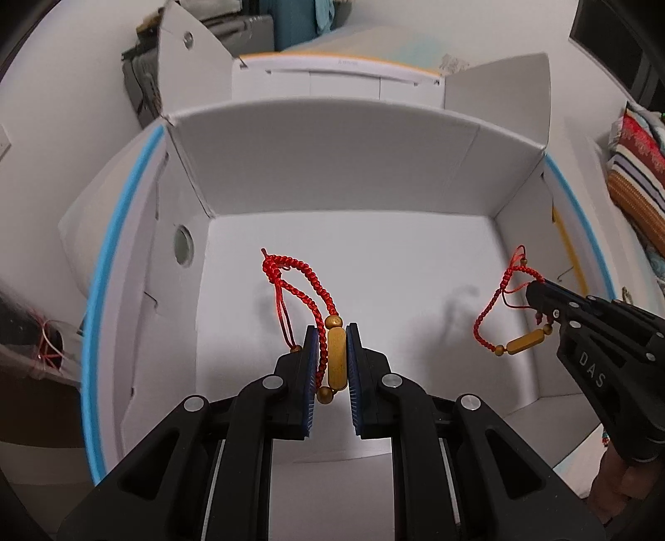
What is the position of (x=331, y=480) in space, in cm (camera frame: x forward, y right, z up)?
(14.7, 0.0, -15.7)

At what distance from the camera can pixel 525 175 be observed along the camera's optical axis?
194 mm

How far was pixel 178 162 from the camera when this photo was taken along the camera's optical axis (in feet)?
0.513

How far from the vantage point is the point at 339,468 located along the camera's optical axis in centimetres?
15.2

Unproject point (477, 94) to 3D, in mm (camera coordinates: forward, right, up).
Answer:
(246, 205, 248)

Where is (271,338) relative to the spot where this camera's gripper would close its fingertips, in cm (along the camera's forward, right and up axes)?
(6.2, -4.6, -1.6)

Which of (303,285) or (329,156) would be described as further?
(303,285)

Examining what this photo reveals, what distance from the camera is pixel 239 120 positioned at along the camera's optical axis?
14.4 cm

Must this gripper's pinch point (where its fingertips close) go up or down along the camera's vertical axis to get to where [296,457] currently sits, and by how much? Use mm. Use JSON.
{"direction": "down", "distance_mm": 103}

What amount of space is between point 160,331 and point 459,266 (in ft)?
0.855

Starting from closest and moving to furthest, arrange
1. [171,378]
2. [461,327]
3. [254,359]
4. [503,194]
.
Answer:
1. [171,378]
2. [254,359]
3. [461,327]
4. [503,194]

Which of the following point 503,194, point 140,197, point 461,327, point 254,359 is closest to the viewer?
point 140,197

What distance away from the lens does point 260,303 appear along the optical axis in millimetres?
203

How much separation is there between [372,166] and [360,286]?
0.333ft

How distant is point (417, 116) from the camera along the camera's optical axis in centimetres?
15.2

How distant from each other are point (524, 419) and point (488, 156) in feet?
0.842

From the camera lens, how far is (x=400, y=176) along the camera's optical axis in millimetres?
208

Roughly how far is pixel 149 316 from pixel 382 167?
0.668ft

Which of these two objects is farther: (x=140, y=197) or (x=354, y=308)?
(x=354, y=308)

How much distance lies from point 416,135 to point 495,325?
18.7cm

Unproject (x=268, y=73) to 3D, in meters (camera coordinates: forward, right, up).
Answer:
(0.284, -0.092, 0.296)

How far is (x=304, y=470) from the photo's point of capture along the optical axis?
0.491 feet

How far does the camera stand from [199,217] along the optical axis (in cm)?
20.7

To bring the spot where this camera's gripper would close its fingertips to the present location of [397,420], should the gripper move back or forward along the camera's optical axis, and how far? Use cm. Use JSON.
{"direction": "back", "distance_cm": 6.8}

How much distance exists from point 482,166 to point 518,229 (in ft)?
0.290

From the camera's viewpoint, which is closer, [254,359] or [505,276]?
[505,276]

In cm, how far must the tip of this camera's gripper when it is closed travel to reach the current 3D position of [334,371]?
3.0
